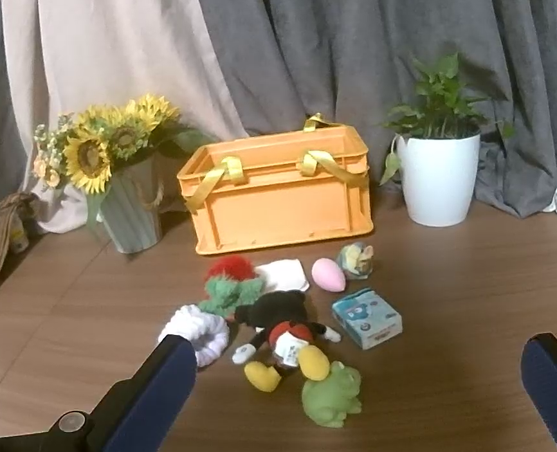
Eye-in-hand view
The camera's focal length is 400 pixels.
the white plant pot at 439,180 depth value (m): 0.572
range the sunflower vase at 130,215 to the mouse plush at 285,331 (m): 0.418
foreground pick, the surface at 90,121 vs the white scrunchie at 198,334: white scrunchie at 198,334
straight-line distance the green frog at 333,395 to the white plant pot at 439,180 (m): 0.388
camera depth of the sunflower vase at 130,215 (m): 0.671
